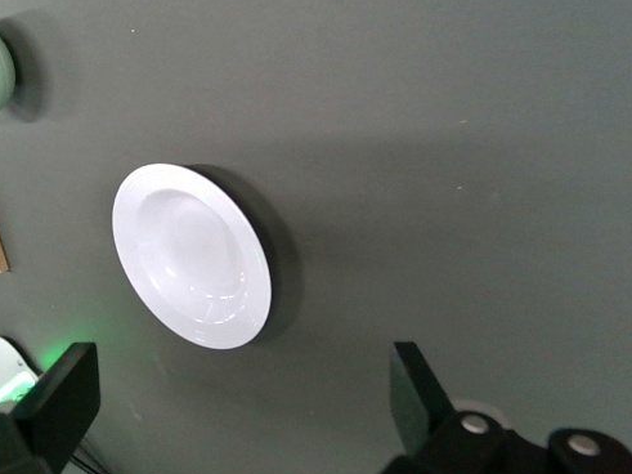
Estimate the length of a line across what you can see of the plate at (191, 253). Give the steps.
True span ≈ 21.6 cm
Opposite edges: (140, 169), (244, 342)
Span in the image = √((244 − 140)² + (342 − 169)²) = 202 px
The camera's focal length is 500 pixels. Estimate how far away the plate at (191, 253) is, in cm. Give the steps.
Distance = focal length × true span / span in the image = 500 × 21.6 / 202 = 53.5 cm
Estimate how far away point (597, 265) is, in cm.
35.6
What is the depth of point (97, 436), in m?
0.886
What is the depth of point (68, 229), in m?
0.707
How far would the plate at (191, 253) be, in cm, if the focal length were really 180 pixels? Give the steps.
Distance = focal length × true span / span in the image = 180 × 21.6 / 202 = 19.2 cm
